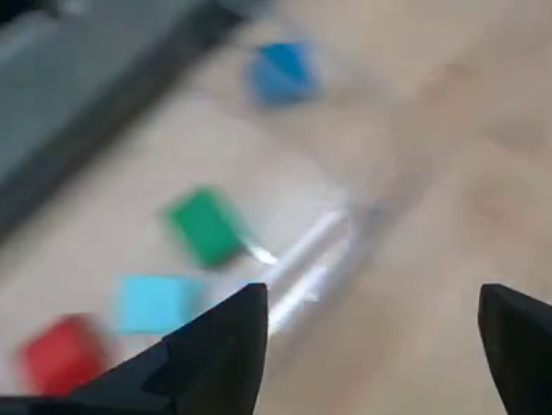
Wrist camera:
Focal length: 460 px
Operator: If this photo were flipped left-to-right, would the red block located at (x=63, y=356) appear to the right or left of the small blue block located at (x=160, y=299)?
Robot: right
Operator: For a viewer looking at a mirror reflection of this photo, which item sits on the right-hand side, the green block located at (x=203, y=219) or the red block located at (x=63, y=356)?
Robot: the red block
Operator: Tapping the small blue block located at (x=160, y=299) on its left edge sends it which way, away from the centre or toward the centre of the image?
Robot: toward the centre
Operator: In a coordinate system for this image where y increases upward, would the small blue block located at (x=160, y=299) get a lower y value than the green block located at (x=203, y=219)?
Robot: yes
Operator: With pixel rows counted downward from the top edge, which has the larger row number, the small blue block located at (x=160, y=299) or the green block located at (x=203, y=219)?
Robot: the small blue block
